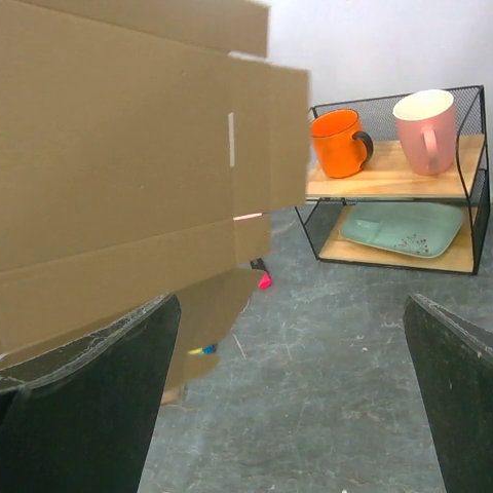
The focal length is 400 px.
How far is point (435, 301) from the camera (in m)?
0.642
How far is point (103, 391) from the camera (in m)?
0.092
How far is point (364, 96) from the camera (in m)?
0.729
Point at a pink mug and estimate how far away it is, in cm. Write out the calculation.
Position in the image: (425, 115)
Edge pixels: (421, 92), (432, 174)
Apparent span = sqrt((432 - 421)^2 + (174 - 92)^2) = 83 px
Real span: about 11.9 cm
Depth = focal length * real span / apparent span = 400 * 11.9 / 83 = 57.3 cm
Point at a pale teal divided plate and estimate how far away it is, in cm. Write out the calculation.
Position in the image: (410, 228)
Edge pixels: (346, 217), (456, 234)
Apparent span = sqrt((456 - 346)^2 + (234 - 217)^2) = 111 px
Real span: about 21.6 cm
Depth = focal length * real span / apparent span = 400 * 21.6 / 111 = 77.8 cm
